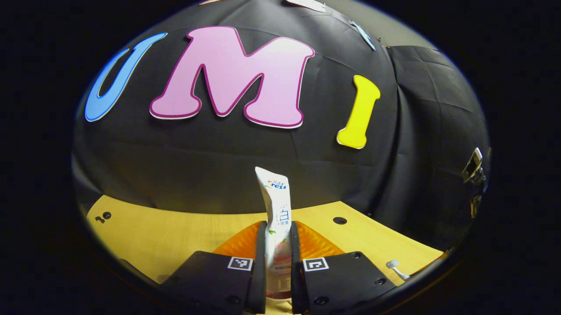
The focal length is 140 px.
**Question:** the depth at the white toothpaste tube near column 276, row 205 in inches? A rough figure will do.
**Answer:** around 5 inches

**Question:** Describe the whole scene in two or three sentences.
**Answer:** A gripper with black jaws and orange fingers holds a slim white item with printing on it above a yellowish wooden surface. Behind it hangs a black cloth decorated with big colourful letters, including a blue U, a pink M and a yellow I. The view is through a round fisheye lens with dark corners.

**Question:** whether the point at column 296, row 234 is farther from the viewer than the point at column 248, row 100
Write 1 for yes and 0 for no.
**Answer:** 0

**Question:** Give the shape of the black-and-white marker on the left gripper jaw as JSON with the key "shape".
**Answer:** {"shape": "square"}

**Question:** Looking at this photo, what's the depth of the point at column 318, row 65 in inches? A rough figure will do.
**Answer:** around 12 inches

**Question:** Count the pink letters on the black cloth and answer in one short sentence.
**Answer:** There is one pink letter.

